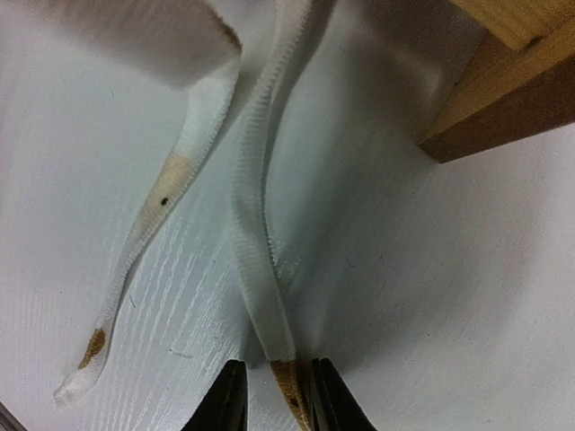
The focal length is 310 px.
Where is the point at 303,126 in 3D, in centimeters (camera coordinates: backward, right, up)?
(-9.4, 0.7, 2.8)

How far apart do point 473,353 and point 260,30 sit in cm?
13.7

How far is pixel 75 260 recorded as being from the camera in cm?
10.9

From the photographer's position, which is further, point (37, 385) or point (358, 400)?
point (37, 385)

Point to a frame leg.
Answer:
(503, 100)

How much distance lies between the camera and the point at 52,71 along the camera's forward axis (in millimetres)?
108

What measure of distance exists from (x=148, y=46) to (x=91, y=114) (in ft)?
0.118

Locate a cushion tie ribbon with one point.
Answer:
[256,243]

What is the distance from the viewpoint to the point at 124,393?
0.109 metres

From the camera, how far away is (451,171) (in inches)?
3.47

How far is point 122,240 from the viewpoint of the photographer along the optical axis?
0.343ft

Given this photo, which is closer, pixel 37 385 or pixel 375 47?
pixel 375 47

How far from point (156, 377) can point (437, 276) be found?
0.366ft

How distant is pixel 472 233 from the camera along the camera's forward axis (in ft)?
0.289

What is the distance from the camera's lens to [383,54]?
8.9 centimetres

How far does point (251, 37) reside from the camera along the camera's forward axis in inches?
3.72

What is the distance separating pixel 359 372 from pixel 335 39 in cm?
11.3

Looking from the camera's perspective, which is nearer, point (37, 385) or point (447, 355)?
point (447, 355)

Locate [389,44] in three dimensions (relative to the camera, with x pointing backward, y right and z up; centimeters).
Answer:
(-8.9, 3.6, 5.8)
